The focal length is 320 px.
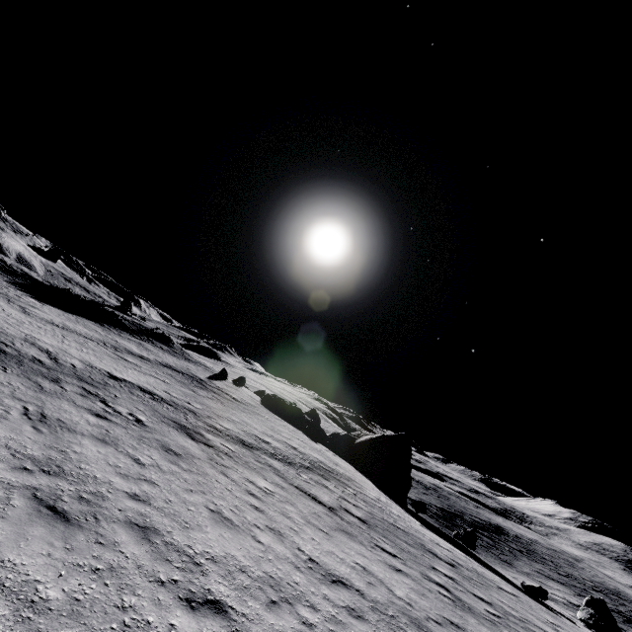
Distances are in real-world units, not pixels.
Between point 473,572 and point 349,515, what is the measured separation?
693 centimetres

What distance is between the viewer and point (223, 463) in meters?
12.9

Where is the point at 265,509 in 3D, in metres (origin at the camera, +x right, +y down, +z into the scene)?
(-1.71, 6.48, 10.61)

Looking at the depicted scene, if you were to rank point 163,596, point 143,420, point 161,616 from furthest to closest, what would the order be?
1. point 143,420
2. point 163,596
3. point 161,616

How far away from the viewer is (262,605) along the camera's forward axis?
616cm

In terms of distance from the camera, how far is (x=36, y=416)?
9016 millimetres

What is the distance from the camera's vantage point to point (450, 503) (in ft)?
216

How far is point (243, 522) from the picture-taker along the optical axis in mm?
8961

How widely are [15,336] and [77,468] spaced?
12957 millimetres

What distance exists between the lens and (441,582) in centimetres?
1188

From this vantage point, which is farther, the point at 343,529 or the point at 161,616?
the point at 343,529

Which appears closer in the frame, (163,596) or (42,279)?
(163,596)

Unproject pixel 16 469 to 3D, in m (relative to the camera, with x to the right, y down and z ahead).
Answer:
(-6.12, 3.13, 6.45)

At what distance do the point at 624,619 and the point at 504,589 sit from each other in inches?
2073

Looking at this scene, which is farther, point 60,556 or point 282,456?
point 282,456

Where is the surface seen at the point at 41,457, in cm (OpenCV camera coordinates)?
(-630, 326, 726)

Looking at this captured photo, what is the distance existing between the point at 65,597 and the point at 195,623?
1.94 meters

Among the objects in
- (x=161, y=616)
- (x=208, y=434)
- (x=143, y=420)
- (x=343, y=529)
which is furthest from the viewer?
(x=208, y=434)

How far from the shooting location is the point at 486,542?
51500 mm

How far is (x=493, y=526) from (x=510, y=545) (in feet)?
23.3

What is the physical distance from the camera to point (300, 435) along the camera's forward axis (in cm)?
3050

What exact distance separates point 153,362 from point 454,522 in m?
55.1

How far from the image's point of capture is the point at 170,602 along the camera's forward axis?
5180 mm
